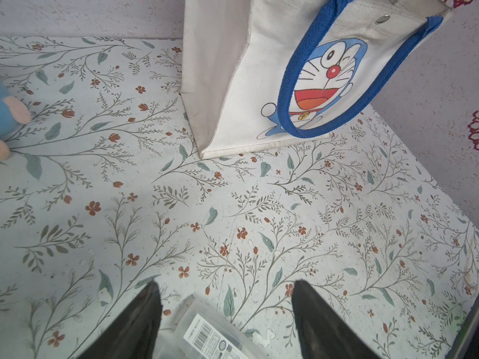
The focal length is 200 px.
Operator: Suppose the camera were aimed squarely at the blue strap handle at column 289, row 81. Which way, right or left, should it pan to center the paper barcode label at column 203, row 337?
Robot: left
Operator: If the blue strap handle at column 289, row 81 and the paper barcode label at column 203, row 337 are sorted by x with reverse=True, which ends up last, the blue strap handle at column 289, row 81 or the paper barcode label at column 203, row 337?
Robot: the paper barcode label
